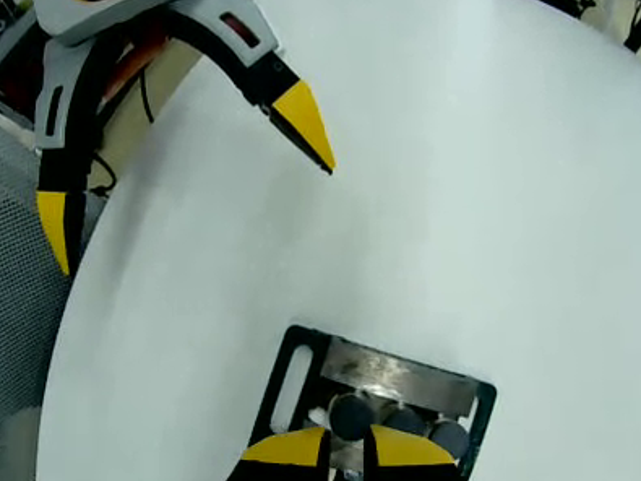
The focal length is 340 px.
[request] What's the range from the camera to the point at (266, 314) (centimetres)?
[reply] 20cm
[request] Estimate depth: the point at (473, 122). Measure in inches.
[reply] 10in
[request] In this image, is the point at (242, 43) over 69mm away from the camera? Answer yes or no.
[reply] yes
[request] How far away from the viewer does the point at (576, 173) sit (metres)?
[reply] 0.23m
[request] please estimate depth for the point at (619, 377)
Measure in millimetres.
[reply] 169mm
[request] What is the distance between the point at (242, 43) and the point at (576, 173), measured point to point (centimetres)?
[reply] 27cm
